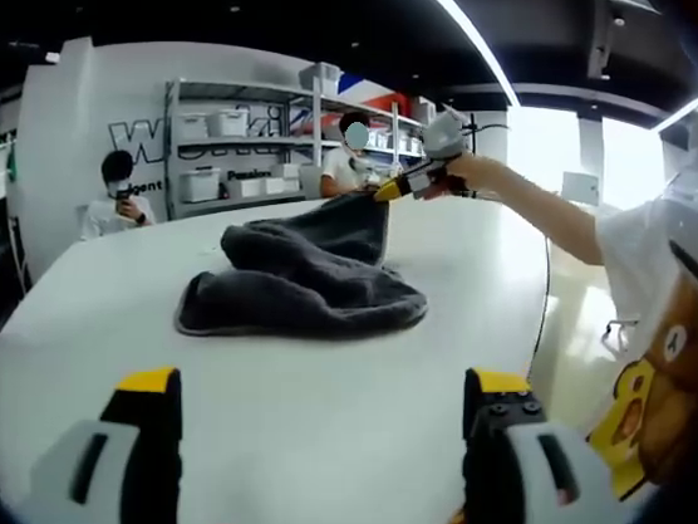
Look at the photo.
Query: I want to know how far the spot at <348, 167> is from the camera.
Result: Depth: 1.705 meters.
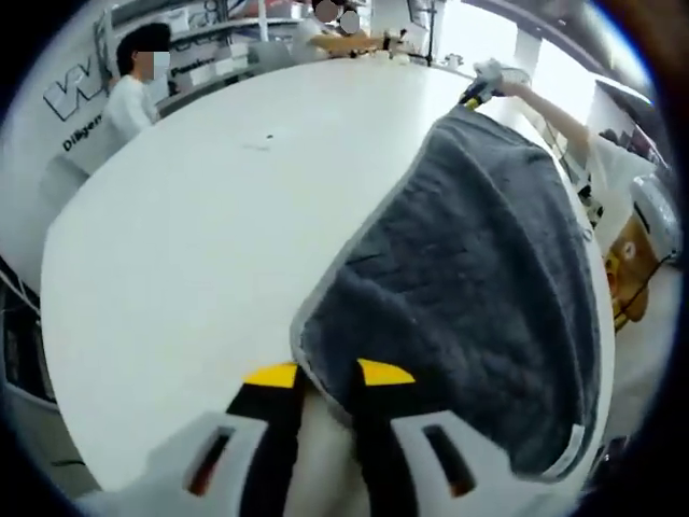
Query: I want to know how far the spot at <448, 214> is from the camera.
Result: Depth: 0.183 meters.
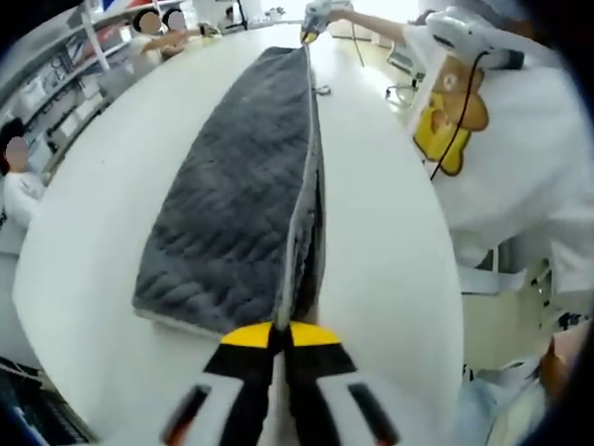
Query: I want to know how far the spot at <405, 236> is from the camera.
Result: Depth: 0.178 meters.
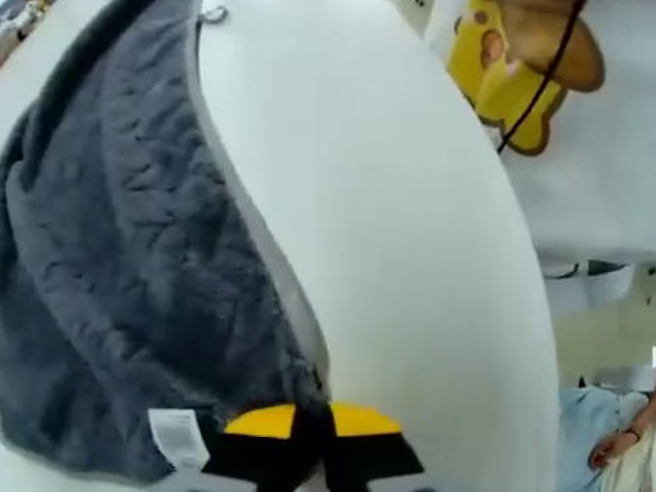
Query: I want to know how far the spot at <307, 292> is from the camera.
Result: Depth: 0.134 meters.
